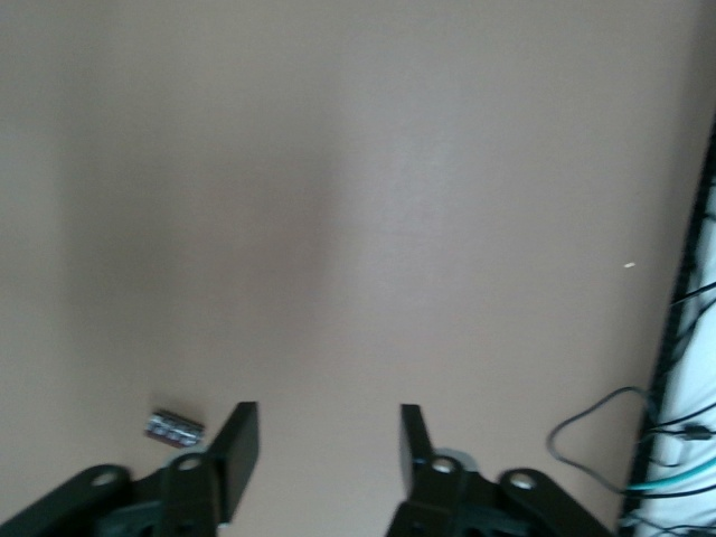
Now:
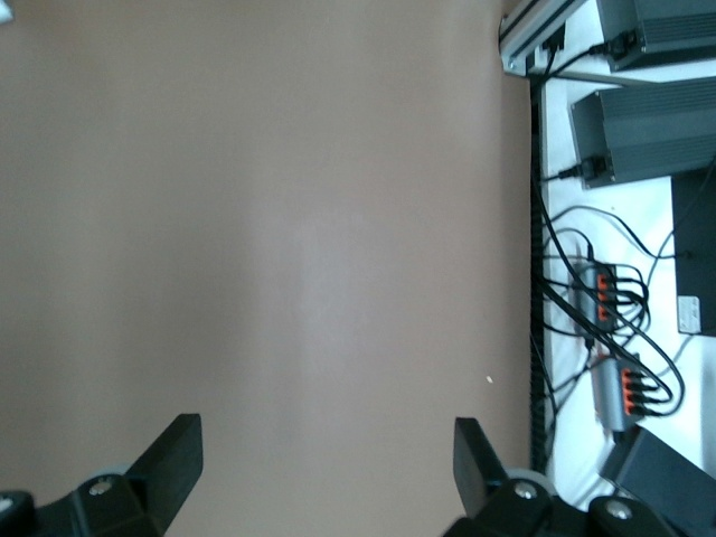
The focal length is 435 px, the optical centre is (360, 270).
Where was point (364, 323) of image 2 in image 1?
[498, 185]
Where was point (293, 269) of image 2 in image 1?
[430, 116]
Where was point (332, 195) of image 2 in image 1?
[484, 33]
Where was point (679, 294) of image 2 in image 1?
out of view
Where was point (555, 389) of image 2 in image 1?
[705, 287]
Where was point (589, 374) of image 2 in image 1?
out of view
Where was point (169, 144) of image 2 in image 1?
out of view
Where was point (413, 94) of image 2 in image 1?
out of view
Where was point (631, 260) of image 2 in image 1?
out of view
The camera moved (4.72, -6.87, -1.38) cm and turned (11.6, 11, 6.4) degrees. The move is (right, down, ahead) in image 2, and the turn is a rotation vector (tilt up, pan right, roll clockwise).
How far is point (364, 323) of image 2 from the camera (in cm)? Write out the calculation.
In image 1: (498, 185)
Lens distortion: small
Corrected for the turn = (498, 185) rotated by (-11.6, -11, -6.4) degrees = (404, 266)
Disparity in y = 266 − 323 = -57 px
Pixels from centre = 266 − 270 = -4 px
Depth = (focal length × move down − pixels from centre × move ahead) / disparity = (435 × (-6.87) − (-4) × (-1.38)) / (-57) = (-2988.45 − 5.52) / (-57) = -2993.97 / (-57) = 52.5 cm
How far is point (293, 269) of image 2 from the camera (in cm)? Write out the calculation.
In image 1: (430, 116)
Lens distortion: small
Corrected for the turn = (430, 116) rotated by (-11.6, -11, -6.4) degrees = (333, 209)
Disparity in y = 209 − 269 = -60 px
Pixels from centre = 209 − 270 = -61 px
Depth = (focal length × move down − pixels from centre × move ahead) / disparity = (435 × (-6.87) − (-61) × (-1.38)) / (-60) = (-2988.45 − 84.18) / (-60) = -3072.63 / (-60) = 51.2 cm
